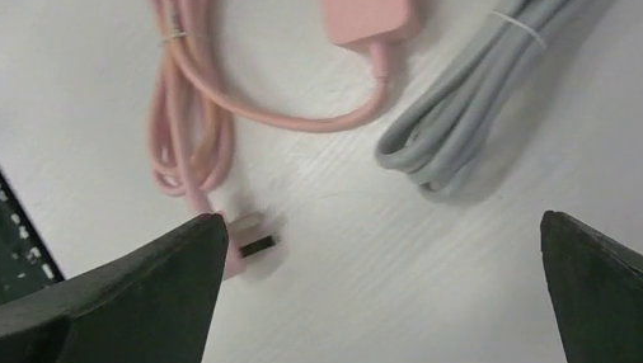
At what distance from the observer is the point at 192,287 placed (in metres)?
0.13

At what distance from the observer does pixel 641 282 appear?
88mm

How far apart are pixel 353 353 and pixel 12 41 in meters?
0.32

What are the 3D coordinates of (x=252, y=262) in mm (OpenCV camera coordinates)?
(-38, 45, 319)

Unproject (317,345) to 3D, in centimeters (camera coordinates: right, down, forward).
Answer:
(-0.1, 8.9, 30.2)

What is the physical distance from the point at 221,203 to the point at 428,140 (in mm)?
139

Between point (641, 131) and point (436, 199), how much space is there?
0.324ft

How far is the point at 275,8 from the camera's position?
0.31 meters

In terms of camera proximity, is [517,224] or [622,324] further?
[517,224]

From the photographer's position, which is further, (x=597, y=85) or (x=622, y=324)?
(x=597, y=85)

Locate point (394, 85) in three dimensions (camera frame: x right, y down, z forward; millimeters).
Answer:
(38, -49, 279)

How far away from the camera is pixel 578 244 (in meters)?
0.11

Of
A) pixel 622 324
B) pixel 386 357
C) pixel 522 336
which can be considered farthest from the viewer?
pixel 386 357

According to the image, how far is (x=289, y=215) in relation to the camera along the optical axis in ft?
1.01

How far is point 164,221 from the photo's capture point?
1.139 feet

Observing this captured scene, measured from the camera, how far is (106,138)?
36.7cm

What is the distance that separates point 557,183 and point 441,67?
0.261ft

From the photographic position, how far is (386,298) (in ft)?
0.93

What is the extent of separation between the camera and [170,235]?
0.13 metres

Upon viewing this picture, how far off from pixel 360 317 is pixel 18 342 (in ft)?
0.76

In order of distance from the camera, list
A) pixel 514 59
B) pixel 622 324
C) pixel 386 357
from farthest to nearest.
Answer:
pixel 386 357, pixel 514 59, pixel 622 324

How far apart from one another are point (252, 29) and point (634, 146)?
0.21 meters

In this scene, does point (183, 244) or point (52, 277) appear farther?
point (52, 277)
